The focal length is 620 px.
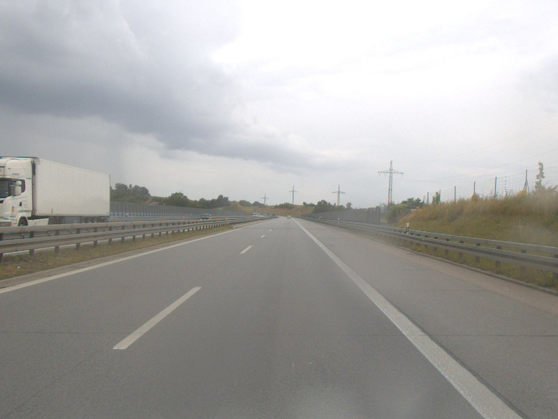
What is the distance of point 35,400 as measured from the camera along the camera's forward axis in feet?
17.0

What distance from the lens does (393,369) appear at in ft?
20.0

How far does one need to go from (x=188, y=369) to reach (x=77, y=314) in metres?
3.92

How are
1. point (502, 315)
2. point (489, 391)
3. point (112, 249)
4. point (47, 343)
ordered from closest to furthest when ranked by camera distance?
point (489, 391) → point (47, 343) → point (502, 315) → point (112, 249)

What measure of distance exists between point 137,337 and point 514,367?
4.43 m

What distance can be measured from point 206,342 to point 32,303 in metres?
4.53

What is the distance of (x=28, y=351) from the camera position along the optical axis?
7063 mm

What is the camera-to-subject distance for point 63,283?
45.0ft

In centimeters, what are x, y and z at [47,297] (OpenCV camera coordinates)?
(-424, 154, 1152)

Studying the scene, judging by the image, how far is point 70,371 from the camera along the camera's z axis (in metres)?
6.07

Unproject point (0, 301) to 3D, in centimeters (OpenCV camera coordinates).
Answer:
(-482, 152, 1088)

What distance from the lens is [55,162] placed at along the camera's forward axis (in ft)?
115

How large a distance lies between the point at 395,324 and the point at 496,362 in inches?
88.8

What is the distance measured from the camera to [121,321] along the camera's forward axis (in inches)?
350

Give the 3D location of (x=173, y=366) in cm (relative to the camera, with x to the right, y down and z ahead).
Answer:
(-108, 153, 637)

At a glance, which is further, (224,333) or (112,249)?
(112,249)

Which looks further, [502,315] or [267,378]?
[502,315]

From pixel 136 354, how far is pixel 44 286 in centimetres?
720

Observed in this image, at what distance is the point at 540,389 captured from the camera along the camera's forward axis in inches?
215

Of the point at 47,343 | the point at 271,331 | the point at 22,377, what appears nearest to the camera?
the point at 22,377

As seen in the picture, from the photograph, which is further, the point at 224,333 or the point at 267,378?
the point at 224,333

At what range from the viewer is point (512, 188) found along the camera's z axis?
2879 cm

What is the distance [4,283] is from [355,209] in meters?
60.9
